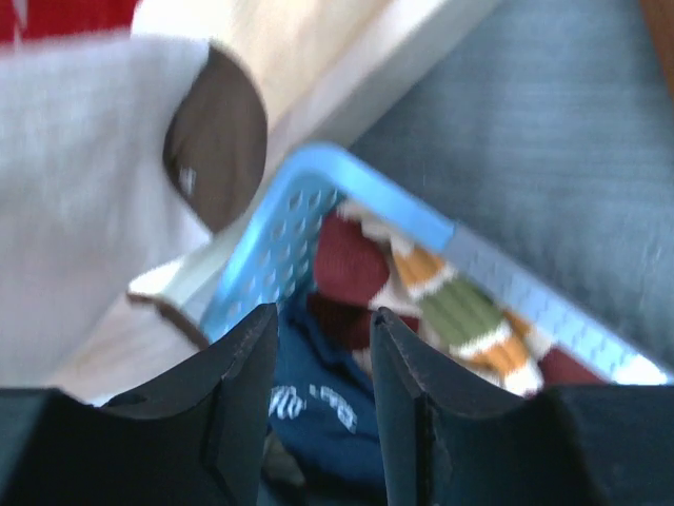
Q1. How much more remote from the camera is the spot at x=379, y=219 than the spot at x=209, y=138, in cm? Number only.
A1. 4.4

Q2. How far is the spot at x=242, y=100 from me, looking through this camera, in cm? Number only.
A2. 14.7

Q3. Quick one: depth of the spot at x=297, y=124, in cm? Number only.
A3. 18.9

